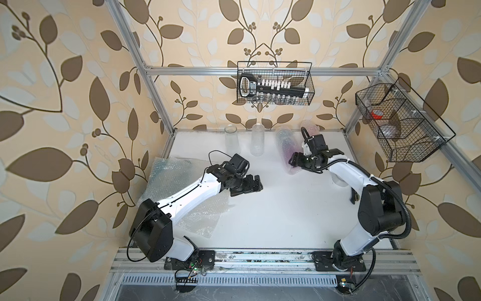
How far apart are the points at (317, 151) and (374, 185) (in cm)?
25.8
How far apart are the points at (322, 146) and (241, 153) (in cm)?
51.1
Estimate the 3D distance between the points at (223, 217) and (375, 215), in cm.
61.9
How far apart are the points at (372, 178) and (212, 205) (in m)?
0.67
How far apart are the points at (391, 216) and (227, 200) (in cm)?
65.1
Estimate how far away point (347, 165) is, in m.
0.59
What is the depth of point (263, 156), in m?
1.10
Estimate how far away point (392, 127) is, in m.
0.80
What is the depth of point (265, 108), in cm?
113.7
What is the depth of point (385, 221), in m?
0.47
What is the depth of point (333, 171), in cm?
64.1
